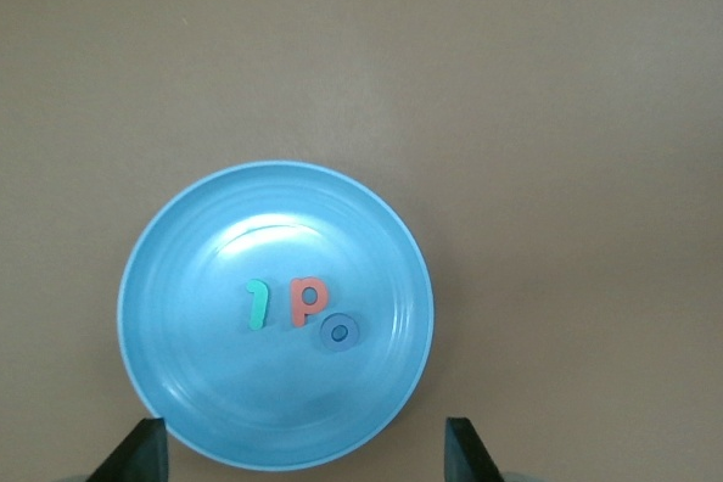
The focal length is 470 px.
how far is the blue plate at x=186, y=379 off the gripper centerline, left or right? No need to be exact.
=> Maybe 3 inches to the left.
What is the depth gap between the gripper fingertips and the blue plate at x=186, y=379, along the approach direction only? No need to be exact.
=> I'd say 6 inches.
